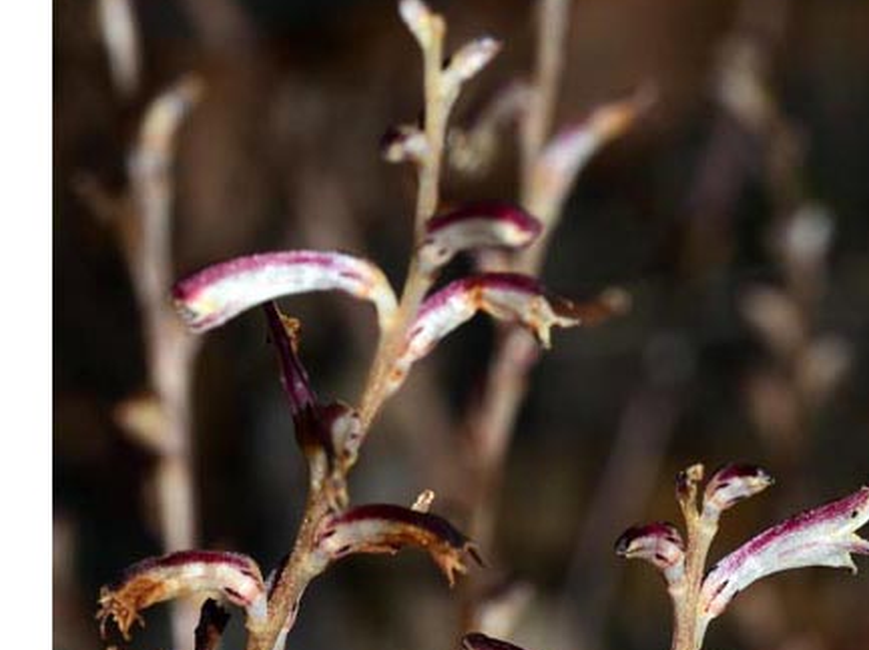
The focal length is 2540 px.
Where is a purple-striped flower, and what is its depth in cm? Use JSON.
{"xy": [277, 283], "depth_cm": 12.3}
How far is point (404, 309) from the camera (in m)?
0.121
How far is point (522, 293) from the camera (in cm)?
12.3
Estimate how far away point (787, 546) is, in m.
0.127
